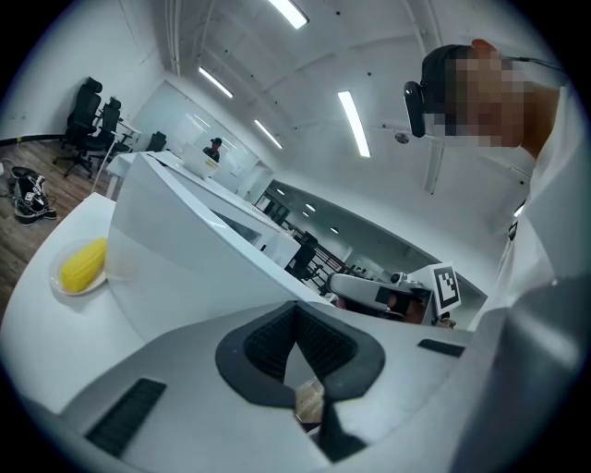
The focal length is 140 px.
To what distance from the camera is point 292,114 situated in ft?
11.174

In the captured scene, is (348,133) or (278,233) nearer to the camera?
(278,233)

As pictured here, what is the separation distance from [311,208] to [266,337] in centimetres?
541.0

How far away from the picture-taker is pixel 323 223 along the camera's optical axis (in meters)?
5.054

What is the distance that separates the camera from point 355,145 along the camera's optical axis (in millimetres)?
3100

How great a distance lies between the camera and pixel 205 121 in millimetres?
3318

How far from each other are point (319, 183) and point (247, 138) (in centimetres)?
319.3

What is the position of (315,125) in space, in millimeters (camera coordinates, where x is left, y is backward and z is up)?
(-596, -3326, 3061)

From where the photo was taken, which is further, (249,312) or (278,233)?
(278,233)

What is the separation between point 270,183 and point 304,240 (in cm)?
401.1

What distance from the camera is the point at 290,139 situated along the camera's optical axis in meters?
4.571

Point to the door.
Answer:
[185,260]

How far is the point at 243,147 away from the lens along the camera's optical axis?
14.810 feet

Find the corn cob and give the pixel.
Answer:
(83, 263)

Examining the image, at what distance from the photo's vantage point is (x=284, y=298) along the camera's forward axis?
0.113 meters

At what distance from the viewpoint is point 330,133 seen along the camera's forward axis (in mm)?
3276

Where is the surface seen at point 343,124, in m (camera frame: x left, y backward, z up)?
(-1.198, -2.749, 2.642)

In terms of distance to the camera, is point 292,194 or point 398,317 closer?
point 398,317

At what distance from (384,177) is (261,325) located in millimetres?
4012
